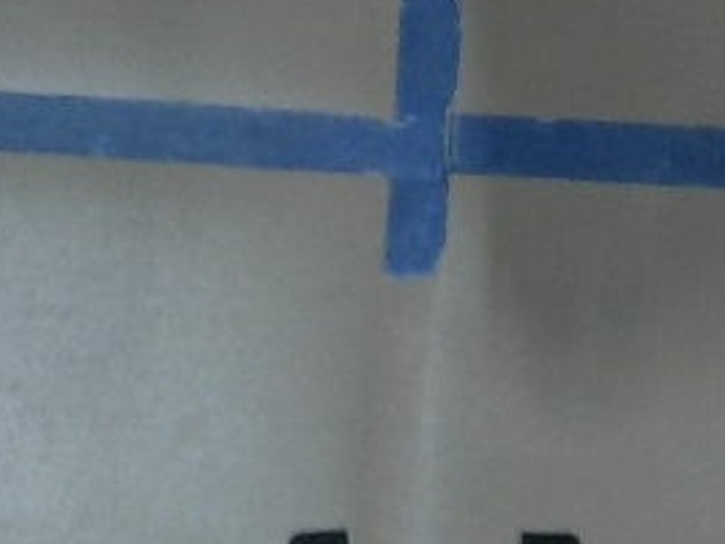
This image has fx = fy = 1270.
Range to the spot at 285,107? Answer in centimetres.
20.3 cm
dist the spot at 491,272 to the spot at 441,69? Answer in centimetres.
3.4 cm
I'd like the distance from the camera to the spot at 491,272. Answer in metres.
0.209 m
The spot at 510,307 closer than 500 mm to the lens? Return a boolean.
True
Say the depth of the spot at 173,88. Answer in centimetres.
20.3 cm
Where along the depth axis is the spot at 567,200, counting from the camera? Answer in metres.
0.206 m
